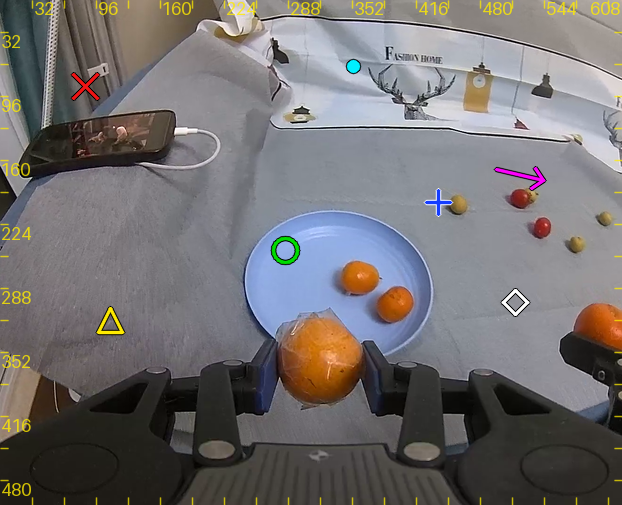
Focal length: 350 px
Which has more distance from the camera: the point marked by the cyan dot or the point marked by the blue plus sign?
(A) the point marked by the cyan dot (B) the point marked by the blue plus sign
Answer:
A
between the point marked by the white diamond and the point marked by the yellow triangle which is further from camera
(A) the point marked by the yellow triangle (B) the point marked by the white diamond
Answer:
B
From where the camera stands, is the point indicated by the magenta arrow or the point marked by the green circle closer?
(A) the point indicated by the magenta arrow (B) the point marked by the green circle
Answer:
B
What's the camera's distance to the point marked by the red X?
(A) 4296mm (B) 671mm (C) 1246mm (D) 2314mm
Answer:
B
